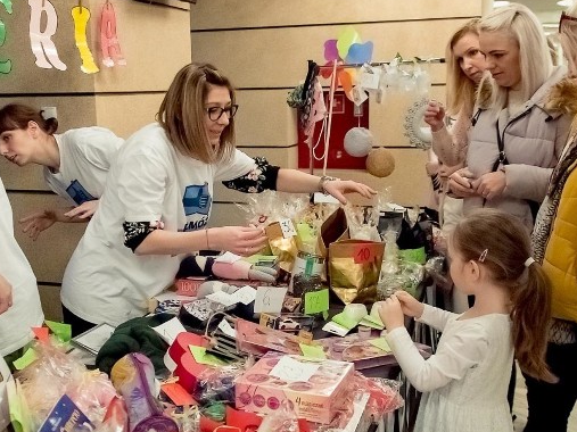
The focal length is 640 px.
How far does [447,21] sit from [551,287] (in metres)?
3.54

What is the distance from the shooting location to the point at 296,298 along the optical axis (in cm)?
215

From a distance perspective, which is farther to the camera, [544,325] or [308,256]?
[308,256]

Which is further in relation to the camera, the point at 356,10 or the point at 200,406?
the point at 356,10

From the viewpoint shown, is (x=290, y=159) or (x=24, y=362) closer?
(x=24, y=362)

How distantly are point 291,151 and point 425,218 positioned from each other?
236 cm

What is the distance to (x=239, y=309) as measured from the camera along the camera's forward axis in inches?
76.7

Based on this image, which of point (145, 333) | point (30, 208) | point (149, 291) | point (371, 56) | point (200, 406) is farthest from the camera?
point (371, 56)

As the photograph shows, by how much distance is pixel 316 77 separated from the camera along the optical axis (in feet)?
11.2

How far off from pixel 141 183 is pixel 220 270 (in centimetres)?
47

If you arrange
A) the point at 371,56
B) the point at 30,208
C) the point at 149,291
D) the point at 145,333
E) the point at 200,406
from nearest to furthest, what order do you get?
1. the point at 200,406
2. the point at 145,333
3. the point at 149,291
4. the point at 30,208
5. the point at 371,56

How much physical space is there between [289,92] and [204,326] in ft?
11.5

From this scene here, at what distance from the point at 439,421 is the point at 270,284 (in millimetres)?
823

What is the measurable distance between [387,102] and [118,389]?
3.99 meters

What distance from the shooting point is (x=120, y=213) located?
7.01 feet

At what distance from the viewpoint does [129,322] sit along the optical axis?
1755mm

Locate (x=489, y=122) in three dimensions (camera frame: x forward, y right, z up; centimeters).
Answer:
(249, 75, 35)

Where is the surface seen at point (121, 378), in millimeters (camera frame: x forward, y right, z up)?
(1327, -352, -341)

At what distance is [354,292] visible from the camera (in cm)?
211

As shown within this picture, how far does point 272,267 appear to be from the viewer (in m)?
2.40

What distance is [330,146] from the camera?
16.4ft

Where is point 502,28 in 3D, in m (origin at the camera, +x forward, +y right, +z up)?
(2.34, 0.75, 0.66)

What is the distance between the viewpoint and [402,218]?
8.80ft
